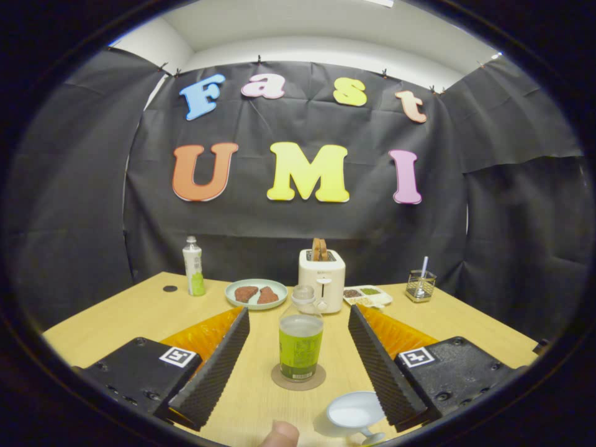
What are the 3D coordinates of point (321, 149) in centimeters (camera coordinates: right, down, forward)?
(10.4, -38.6, 84.7)

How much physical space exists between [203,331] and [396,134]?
3.786ft

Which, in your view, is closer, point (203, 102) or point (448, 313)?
point (448, 313)

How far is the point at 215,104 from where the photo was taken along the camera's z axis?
0.809m

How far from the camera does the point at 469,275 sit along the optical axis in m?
0.787

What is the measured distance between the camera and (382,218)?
0.843 meters

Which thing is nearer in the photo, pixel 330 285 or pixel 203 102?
pixel 330 285

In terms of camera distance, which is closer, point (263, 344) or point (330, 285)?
point (263, 344)

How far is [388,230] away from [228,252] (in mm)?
711

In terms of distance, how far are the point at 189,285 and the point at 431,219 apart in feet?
3.682

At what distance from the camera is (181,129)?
788 millimetres

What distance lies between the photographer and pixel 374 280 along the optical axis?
0.843m

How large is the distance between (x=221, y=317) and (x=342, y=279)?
43.5 cm

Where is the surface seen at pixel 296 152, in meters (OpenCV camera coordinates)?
(-0.008, -0.362, 0.839)

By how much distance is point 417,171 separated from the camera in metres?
0.863

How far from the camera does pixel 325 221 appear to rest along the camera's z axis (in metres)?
0.829

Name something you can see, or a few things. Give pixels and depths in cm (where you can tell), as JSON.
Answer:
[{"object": "round brown coaster", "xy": [300, 385]}, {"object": "bottle", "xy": [300, 338], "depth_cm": 21.7}, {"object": "table", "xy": [117, 316]}, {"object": "white cup", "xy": [354, 413]}]

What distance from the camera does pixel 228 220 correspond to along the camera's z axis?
802mm
